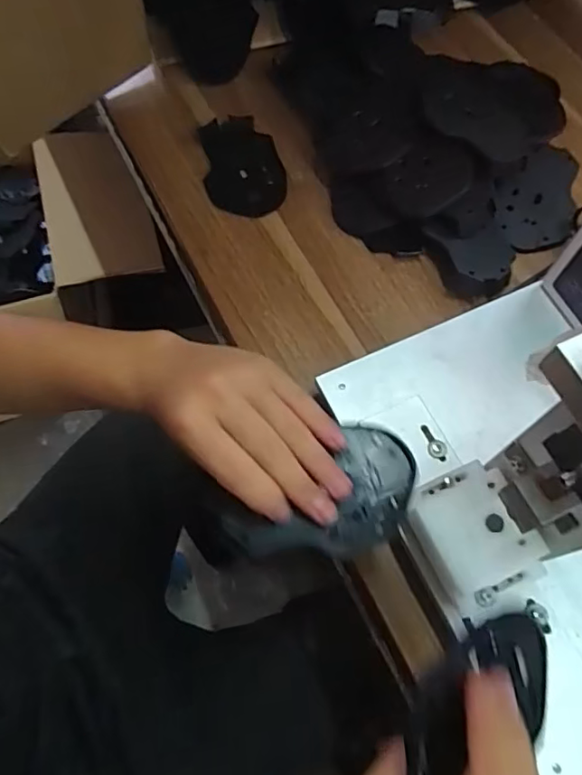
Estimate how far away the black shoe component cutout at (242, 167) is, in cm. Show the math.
Edge pixels: (243, 116), (243, 217)
Actual span ~ 9.6 cm
Apparent span = 217 - 116 = 101 px
Focal length ~ 570 px
Depth = focal length * actual span / apparent span = 570 * 9.6 / 101 = 54.2 cm
